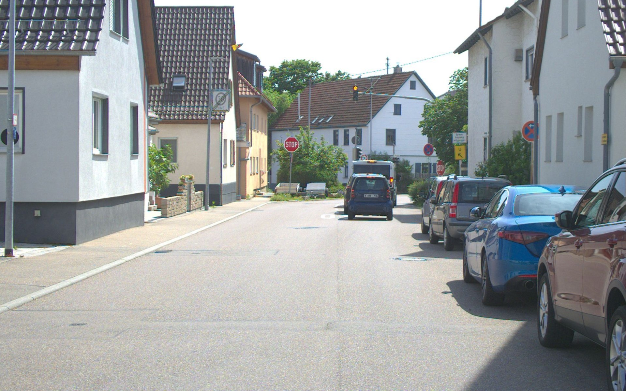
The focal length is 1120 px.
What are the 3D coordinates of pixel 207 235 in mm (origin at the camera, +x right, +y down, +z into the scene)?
(-2659, 1114, 28742)

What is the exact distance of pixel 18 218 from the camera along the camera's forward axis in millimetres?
19262

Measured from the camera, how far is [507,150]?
38.1 metres

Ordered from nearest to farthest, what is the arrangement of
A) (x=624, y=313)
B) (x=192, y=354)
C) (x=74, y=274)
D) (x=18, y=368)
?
(x=624, y=313) → (x=18, y=368) → (x=192, y=354) → (x=74, y=274)

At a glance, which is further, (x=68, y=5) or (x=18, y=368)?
(x=68, y=5)

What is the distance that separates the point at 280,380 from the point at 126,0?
20022 millimetres

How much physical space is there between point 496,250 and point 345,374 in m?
4.69

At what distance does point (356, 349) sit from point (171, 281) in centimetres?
700

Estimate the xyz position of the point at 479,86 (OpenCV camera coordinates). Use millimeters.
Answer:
(7023, -4340, 46544)

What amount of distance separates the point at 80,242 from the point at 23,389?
15.1 m

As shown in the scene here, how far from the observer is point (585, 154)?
25138 mm

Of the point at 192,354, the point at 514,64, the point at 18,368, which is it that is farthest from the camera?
the point at 514,64

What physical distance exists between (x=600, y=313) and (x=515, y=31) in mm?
32185

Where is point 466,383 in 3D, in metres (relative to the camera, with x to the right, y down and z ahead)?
(1.17, 1.42, 8.36)

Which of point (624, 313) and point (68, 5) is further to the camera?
point (68, 5)

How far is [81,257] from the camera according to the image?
2005 cm

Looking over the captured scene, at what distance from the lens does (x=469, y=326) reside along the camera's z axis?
1149 centimetres

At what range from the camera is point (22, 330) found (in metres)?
11.2

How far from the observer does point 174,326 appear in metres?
11.4

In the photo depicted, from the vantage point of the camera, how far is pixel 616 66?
885 inches

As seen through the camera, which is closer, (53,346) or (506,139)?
(53,346)

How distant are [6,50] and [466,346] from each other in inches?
597

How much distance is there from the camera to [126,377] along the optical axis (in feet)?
27.9
